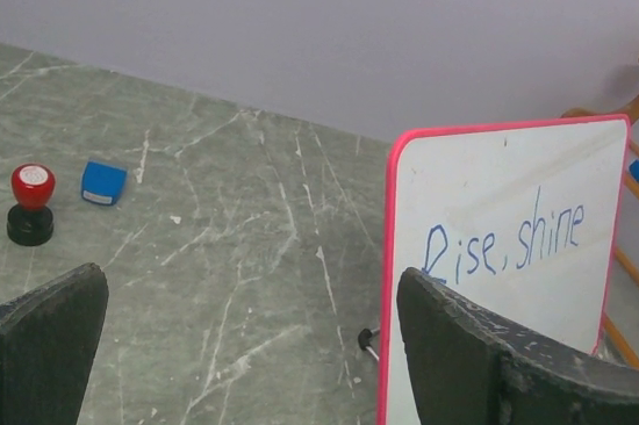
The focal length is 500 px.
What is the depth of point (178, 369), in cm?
44.1
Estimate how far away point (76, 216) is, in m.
0.517
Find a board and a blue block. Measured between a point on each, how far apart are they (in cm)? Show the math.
Board: at (503, 191), depth ≈ 41.5 cm
Blue block: at (103, 179), depth ≈ 53.9 cm
Gap across the image ≈ 37.4 cm
Depth gap = 53.9 - 41.5 = 12.4 cm
Total distance = sqrt(gap across the image^2 + depth gap^2) = sqrt(37.4^2 + 12.4^2) = 39.4 cm
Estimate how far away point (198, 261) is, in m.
0.533
